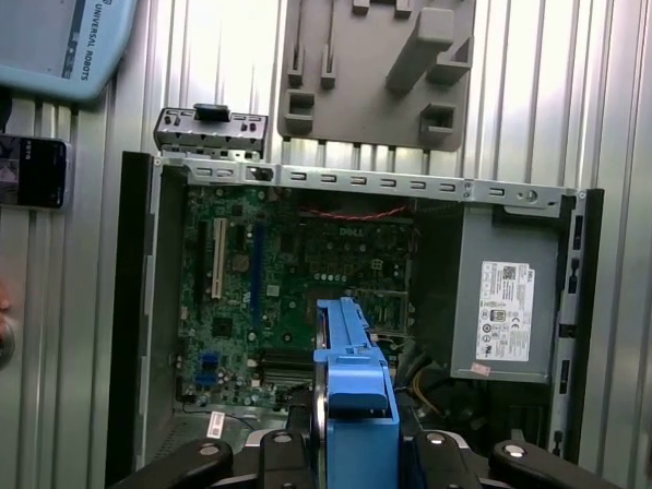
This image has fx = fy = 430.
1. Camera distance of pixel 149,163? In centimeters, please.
31.1 cm
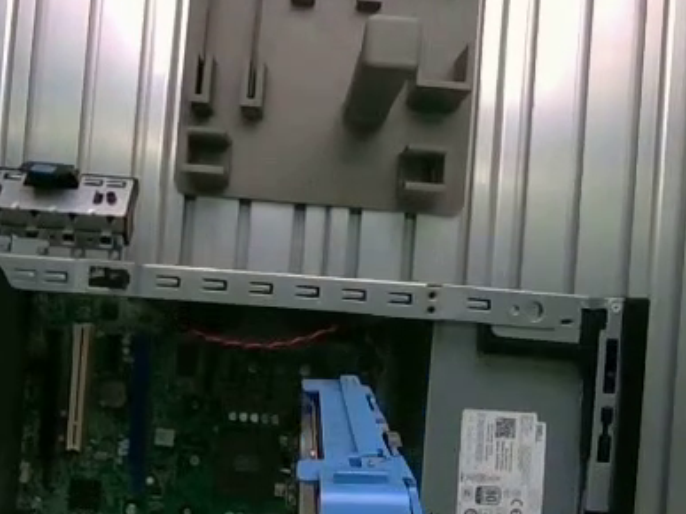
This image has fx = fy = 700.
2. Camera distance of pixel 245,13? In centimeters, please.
50.2 cm
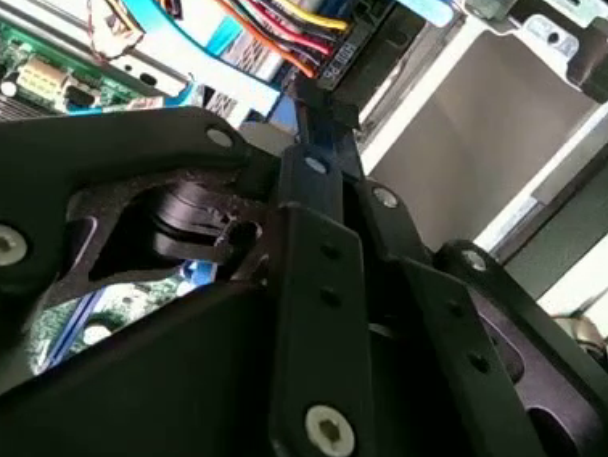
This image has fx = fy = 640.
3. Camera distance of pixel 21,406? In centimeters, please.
6.1 cm
